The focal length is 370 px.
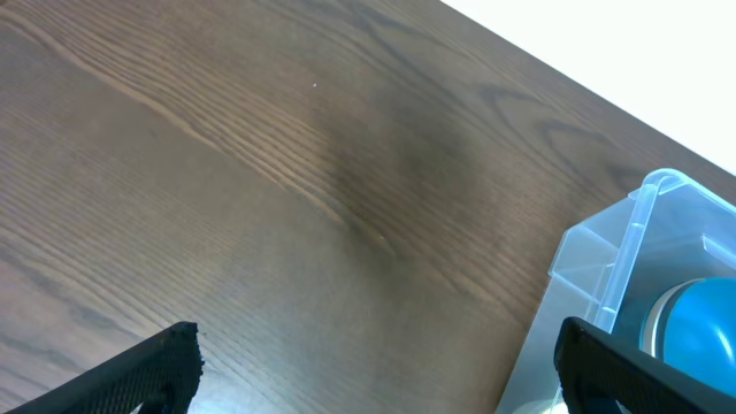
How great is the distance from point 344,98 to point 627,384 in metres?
0.42

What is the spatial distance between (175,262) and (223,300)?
60mm

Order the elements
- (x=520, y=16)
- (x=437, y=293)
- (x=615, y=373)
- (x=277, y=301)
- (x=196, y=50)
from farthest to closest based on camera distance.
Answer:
(x=520, y=16), (x=196, y=50), (x=437, y=293), (x=277, y=301), (x=615, y=373)

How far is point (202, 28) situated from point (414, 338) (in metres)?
0.43

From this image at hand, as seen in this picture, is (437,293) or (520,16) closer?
(437,293)

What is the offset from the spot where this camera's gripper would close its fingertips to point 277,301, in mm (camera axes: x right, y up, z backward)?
(-90, -59, -272)

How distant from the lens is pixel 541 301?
41.6cm

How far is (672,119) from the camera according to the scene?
0.50 metres

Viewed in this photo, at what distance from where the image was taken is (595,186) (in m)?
0.47

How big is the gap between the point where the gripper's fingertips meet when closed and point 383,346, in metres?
0.30

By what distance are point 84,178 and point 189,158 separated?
9.9 cm

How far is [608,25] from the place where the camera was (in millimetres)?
444

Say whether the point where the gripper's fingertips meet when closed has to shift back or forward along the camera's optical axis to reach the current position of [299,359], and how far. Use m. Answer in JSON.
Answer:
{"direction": "forward", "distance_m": 0.260}

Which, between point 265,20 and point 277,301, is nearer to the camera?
point 277,301

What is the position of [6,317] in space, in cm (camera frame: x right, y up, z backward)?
(-31.7, -9.6, -32.3)

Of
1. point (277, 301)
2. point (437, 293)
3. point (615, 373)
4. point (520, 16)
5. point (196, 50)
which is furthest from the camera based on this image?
point (520, 16)

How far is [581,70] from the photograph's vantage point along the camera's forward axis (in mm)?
508

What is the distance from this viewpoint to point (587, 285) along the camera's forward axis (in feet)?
1.12

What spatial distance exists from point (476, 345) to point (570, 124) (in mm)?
318

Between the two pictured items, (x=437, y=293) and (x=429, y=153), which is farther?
(x=429, y=153)

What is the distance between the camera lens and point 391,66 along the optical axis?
471 millimetres

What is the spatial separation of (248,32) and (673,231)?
515 millimetres

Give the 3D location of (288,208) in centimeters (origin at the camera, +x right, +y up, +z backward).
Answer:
(-8.7, -0.1, -39.5)

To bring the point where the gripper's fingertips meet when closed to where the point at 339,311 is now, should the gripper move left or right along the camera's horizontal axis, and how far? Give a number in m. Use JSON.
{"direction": "left", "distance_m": 0.030}

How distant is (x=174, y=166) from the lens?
387 millimetres

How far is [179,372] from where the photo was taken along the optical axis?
0.09m

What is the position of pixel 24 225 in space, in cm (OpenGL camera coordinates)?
(-32.3, -1.7, -34.6)
